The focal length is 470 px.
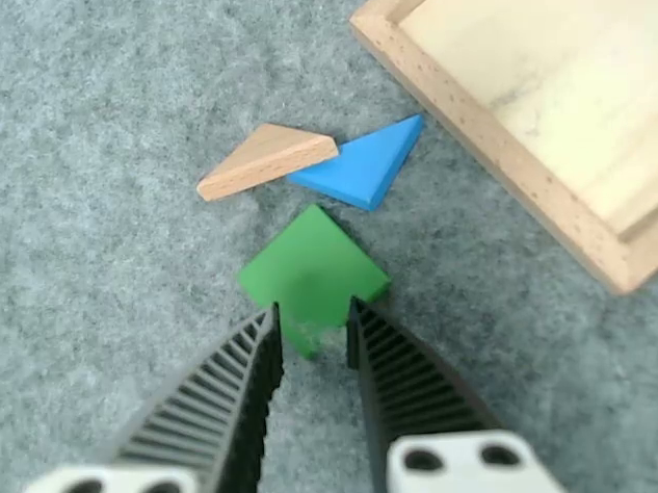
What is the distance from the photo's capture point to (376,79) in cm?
14.6

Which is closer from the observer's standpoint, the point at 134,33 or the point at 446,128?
the point at 446,128

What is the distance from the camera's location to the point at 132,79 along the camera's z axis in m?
0.166

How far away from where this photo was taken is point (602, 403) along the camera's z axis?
0.420 ft

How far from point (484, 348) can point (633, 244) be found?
4.6 centimetres

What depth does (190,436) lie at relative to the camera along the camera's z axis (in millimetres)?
85

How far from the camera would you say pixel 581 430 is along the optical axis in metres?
0.129

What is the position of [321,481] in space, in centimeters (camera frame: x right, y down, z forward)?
(-0.2, 6.9, 14.1)

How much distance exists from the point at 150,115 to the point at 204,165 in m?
0.028

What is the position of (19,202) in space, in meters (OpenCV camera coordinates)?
(-0.112, -0.016, 0.168)

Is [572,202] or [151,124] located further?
[151,124]

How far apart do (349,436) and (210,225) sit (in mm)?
78

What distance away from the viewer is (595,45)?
133 millimetres

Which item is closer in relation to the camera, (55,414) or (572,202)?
(572,202)

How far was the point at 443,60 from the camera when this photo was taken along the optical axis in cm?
14.0

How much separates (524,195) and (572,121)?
0.026 meters

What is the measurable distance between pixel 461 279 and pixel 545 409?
0.134 feet

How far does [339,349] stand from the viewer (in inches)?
5.39

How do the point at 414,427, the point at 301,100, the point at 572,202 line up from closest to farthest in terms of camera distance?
1. the point at 414,427
2. the point at 572,202
3. the point at 301,100

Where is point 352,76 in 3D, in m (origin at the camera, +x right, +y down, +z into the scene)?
(0.008, -0.054, 0.149)

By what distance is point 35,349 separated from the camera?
0.157m

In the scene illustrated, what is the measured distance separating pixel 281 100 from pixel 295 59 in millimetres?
14

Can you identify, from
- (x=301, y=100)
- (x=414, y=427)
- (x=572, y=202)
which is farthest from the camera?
(x=301, y=100)
